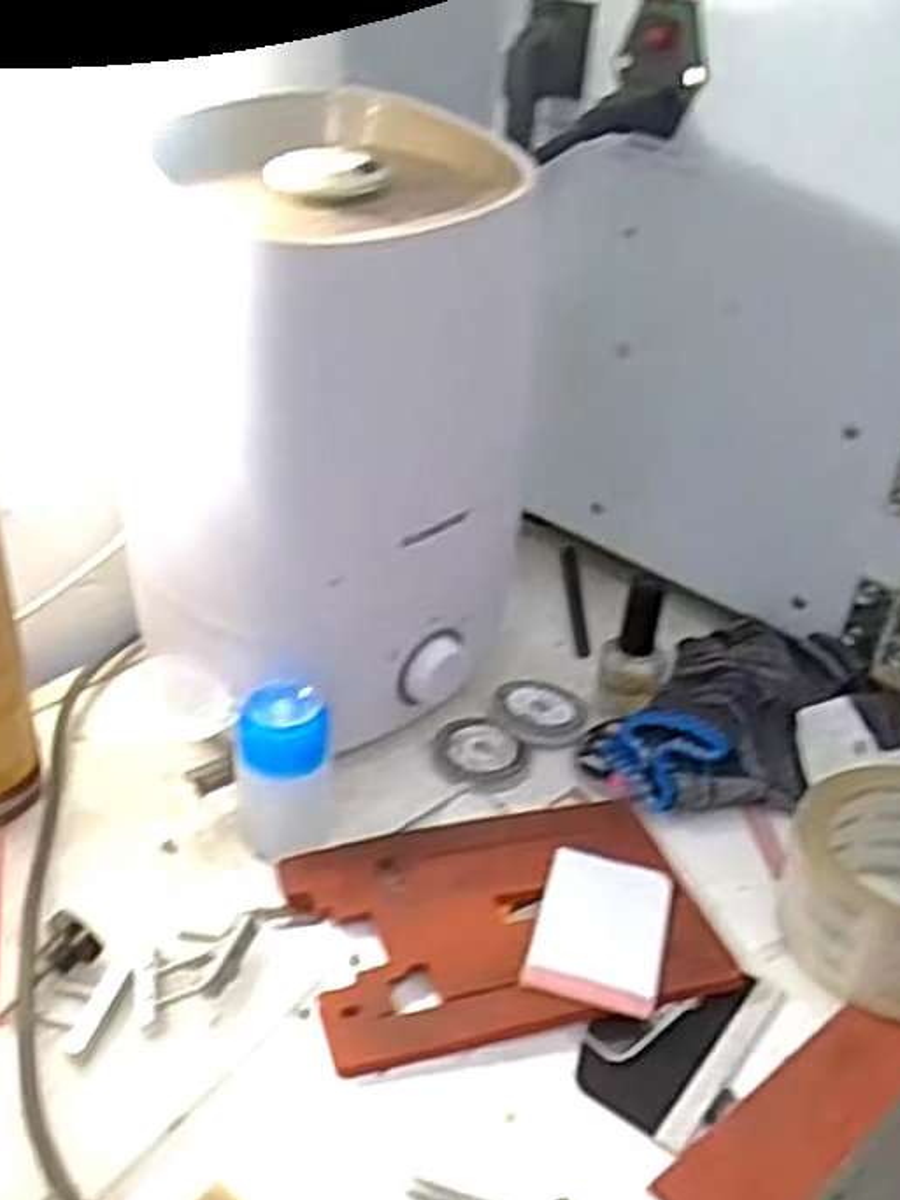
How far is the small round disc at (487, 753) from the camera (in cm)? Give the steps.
Endpoints: (432, 753), (530, 753)
Actual size ≈ 4.9 cm
Size in pixels = 530 − 432 = 98 px
Focal length ≈ 1180 px
Distance = focal length × actual size / size in pixels = 1180 × 4.9 / 98 = 59.0 cm
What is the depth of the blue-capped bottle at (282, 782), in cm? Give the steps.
Endpoints: (276, 681), (276, 862)
Actual size ≈ 8.0 cm
Size in pixels = 862 − 681 = 181 px
Distance = focal length × actual size / size in pixels = 1180 × 8.0 / 181 = 52.2 cm
